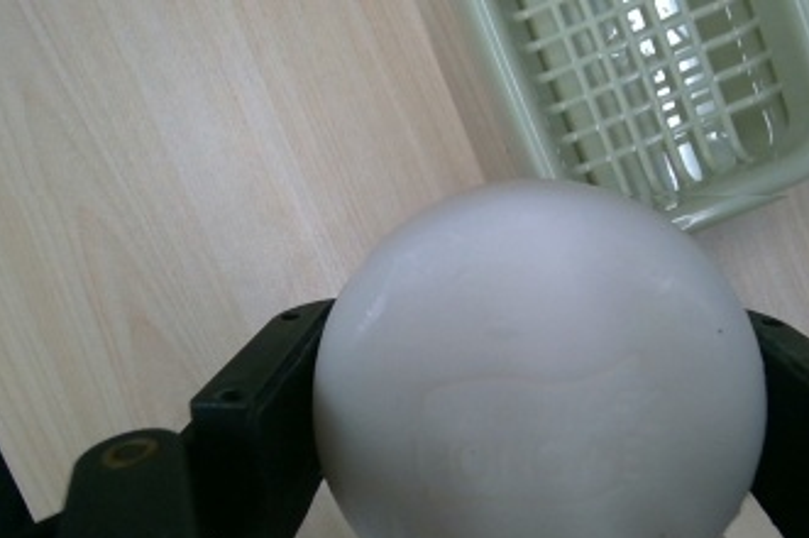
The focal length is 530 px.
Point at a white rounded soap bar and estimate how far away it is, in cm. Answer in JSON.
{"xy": [538, 377], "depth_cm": 6.6}
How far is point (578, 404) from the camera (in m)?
0.07
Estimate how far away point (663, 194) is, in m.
0.16
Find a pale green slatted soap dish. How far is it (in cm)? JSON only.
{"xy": [673, 99], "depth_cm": 15.7}
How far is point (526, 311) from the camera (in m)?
0.07
